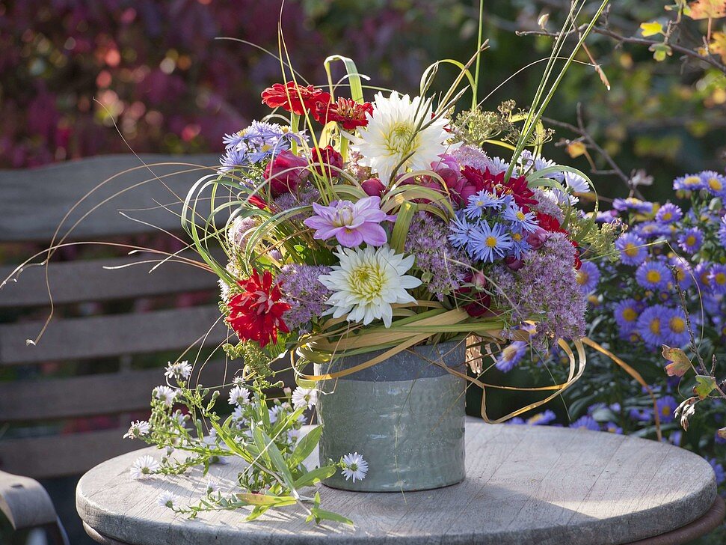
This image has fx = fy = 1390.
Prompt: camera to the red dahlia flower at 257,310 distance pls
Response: 128 cm.

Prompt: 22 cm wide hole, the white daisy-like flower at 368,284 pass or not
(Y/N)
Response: Y.

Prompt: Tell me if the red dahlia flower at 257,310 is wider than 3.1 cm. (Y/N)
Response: Y.

